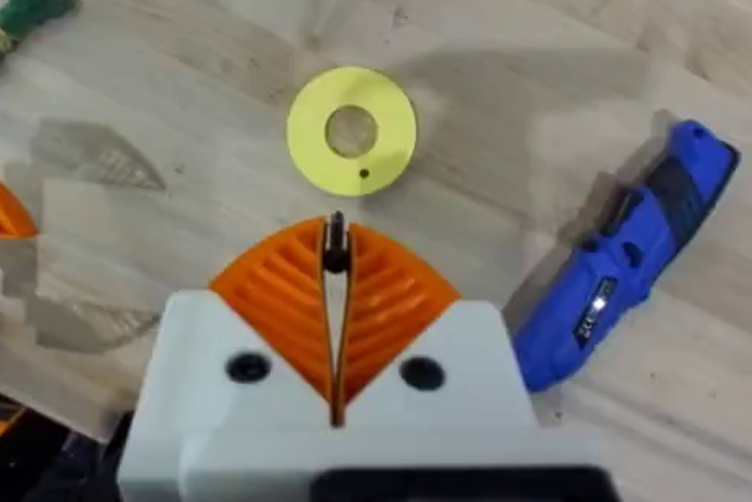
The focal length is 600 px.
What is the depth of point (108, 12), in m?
0.424
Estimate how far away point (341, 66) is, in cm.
41.5
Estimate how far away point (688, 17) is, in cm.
38.7
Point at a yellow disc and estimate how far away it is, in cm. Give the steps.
Location: (348, 86)
Opposite edges: (287, 132), (415, 132)
Span in the image = 415 - 287 = 128 px
Physical span ~ 8.7 cm
Depth = focal length * physical span / span in the image = 600 * 8.7 / 128 = 40.8 cm
